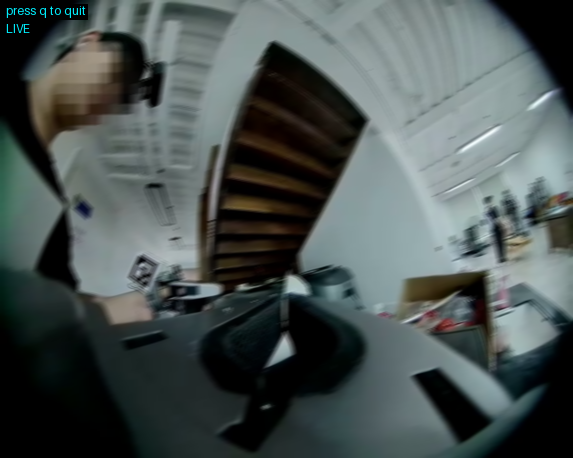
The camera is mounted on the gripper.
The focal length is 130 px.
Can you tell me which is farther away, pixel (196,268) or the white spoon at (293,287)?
pixel (196,268)
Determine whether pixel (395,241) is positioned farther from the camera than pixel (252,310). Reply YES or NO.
YES
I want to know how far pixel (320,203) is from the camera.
roughly 5.6 ft
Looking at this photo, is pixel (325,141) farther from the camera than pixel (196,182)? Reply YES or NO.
NO
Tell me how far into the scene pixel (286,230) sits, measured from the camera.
roughly 5.6 ft
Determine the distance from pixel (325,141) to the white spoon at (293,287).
roughly 4.7 ft
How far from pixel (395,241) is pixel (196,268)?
roughly 16.8 ft
